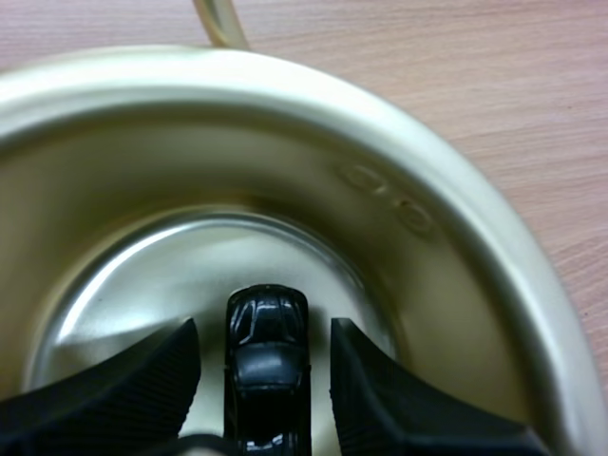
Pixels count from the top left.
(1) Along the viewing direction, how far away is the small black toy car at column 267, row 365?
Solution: 10.0 cm
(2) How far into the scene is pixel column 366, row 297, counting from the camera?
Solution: 13.5 cm
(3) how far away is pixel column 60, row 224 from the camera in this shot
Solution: 10.3 cm
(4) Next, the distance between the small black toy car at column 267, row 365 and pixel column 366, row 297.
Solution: 4.9 cm
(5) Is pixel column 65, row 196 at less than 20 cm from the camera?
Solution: yes
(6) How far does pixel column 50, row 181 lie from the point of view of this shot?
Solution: 8.8 cm
